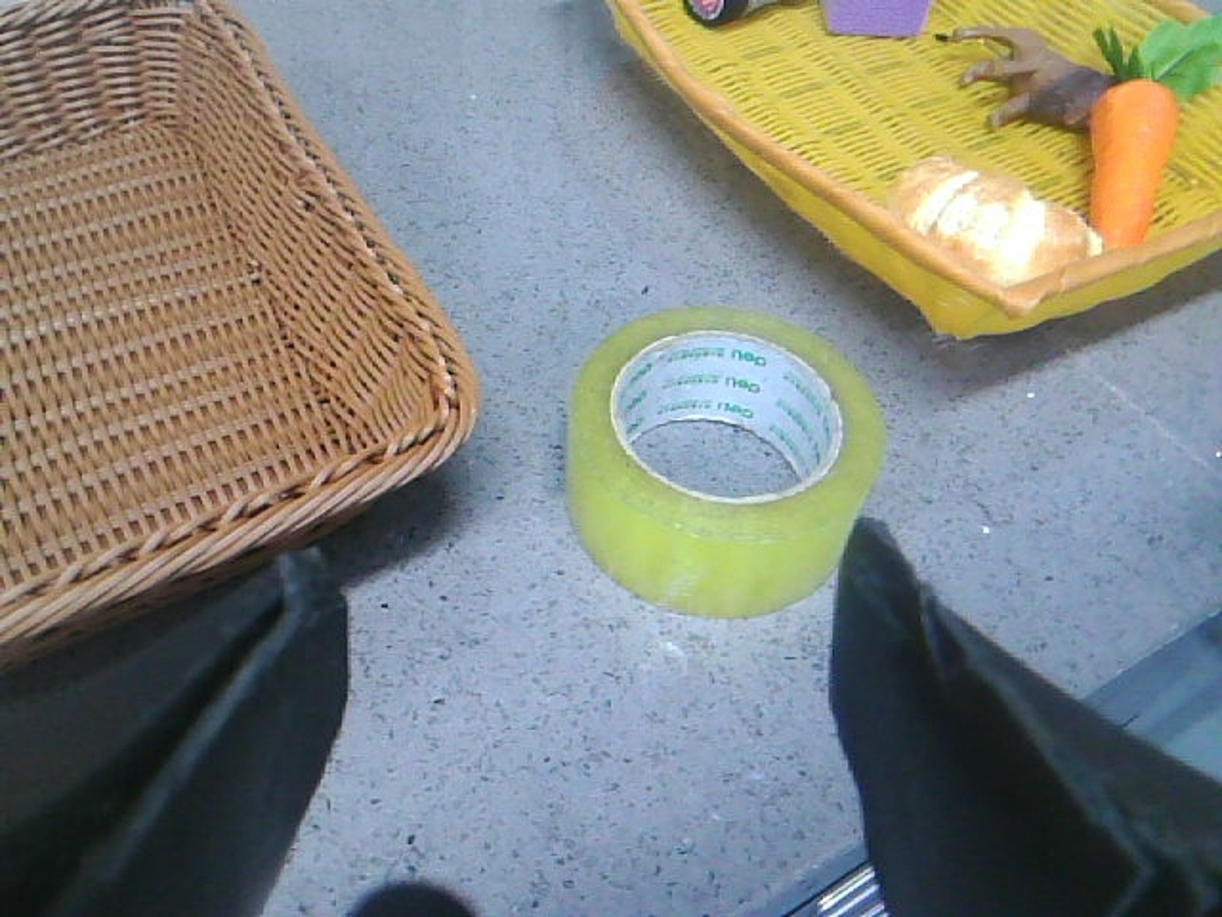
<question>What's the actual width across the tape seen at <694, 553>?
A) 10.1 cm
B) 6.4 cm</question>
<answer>A</answer>
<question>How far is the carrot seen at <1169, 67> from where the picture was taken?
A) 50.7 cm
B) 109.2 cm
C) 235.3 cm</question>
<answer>A</answer>
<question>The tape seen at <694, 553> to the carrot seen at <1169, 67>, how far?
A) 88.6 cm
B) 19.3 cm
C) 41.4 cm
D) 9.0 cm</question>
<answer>C</answer>
